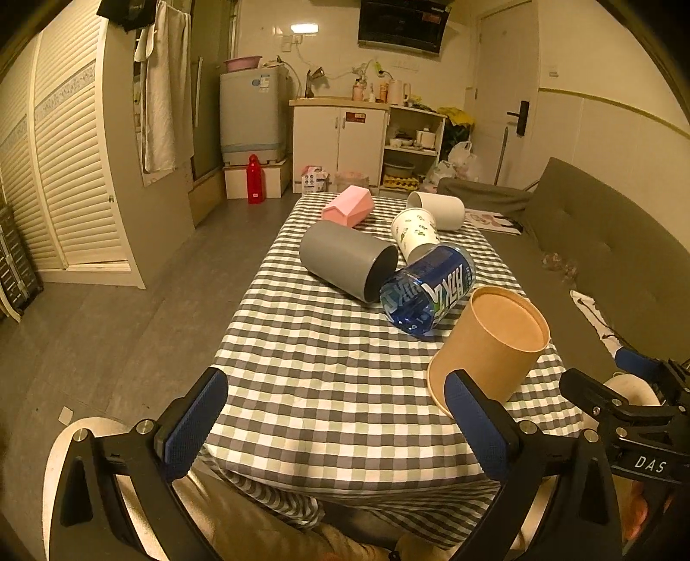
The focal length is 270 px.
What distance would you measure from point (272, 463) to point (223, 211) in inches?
75.39

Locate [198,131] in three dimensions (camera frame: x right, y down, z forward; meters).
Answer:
(-0.915, -1.092, 1.354)

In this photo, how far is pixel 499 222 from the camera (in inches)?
42.32

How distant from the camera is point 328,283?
0.32 metres

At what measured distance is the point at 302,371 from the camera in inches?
8.78

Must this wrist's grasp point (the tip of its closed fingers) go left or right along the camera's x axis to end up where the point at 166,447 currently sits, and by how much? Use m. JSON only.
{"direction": "left", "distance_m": 0.049}

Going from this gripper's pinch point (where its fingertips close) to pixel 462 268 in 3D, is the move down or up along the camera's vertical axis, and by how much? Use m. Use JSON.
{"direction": "up", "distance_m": 0.063}

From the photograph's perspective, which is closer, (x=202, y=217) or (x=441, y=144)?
(x=202, y=217)

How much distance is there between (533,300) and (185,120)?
1.80 m

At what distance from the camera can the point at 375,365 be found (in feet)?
0.77

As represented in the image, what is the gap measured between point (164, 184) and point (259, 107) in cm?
93.5

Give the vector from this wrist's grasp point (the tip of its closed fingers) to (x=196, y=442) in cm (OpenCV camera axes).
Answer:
(-4.7, 1.6, -5.8)

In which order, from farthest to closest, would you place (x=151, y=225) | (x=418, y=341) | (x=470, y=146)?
(x=470, y=146)
(x=151, y=225)
(x=418, y=341)

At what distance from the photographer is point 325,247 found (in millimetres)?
286

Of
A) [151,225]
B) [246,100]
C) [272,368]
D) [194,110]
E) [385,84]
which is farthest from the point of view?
[385,84]

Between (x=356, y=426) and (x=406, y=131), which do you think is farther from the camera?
(x=406, y=131)

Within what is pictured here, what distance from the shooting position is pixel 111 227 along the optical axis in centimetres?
85.8

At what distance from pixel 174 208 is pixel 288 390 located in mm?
1458

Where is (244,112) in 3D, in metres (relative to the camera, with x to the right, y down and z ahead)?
(-0.656, -1.328, 1.513)

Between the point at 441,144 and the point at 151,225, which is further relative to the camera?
the point at 441,144

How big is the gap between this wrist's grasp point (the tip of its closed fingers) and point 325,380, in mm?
95

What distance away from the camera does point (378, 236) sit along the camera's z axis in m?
0.43

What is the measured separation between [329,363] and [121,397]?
862 mm

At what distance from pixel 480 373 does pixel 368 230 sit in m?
0.34

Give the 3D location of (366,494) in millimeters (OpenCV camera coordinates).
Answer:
(23, 143, 151)

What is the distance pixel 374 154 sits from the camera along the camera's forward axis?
183.9cm

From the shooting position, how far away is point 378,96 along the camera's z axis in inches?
66.74
